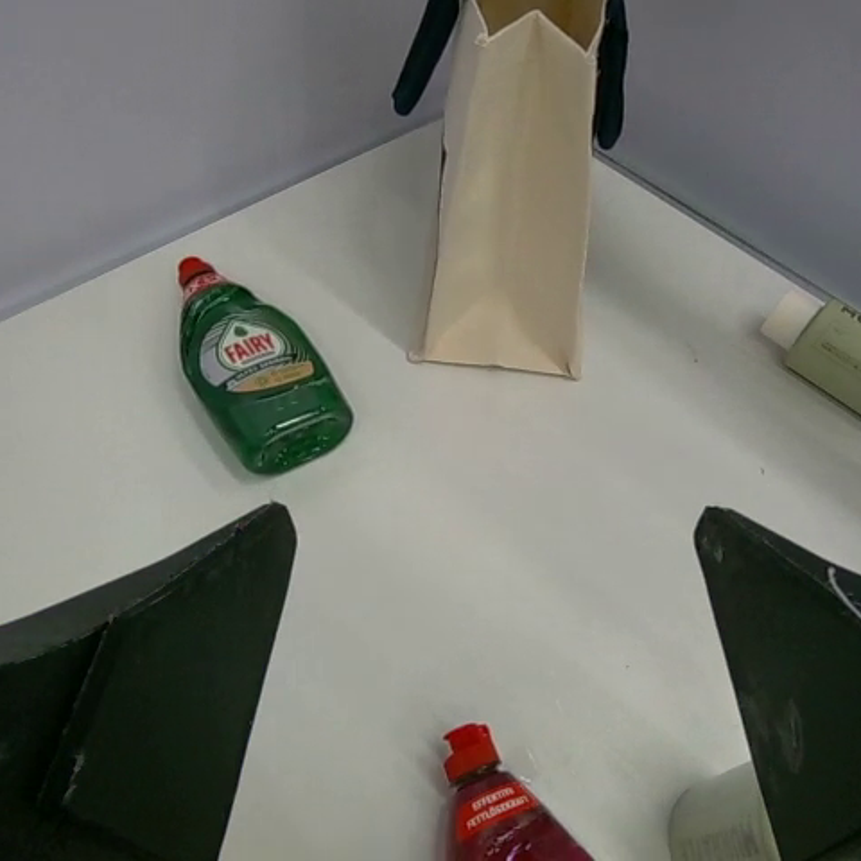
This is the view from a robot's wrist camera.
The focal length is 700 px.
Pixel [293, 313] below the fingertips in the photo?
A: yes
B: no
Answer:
B: no
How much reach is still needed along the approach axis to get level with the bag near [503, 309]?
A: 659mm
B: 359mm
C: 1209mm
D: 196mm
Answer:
B: 359mm
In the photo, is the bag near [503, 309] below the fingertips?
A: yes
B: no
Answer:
B: no
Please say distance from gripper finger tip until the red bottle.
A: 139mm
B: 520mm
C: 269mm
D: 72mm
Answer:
C: 269mm
